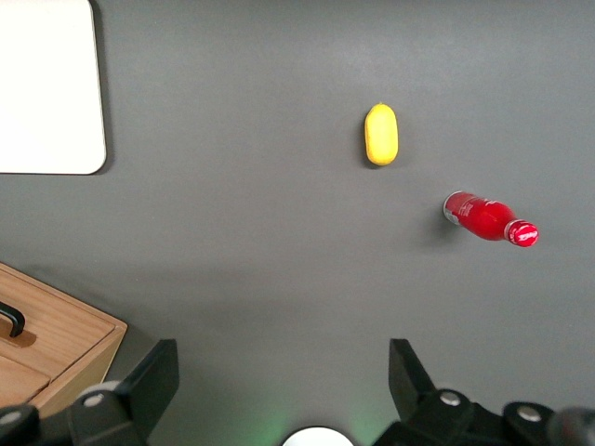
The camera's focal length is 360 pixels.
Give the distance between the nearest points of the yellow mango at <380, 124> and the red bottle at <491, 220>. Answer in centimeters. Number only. 11.3
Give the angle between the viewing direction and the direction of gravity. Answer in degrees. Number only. 11
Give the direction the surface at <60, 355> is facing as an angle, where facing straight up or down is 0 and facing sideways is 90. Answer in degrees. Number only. 88
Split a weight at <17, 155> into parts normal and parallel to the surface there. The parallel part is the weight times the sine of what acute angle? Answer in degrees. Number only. 1
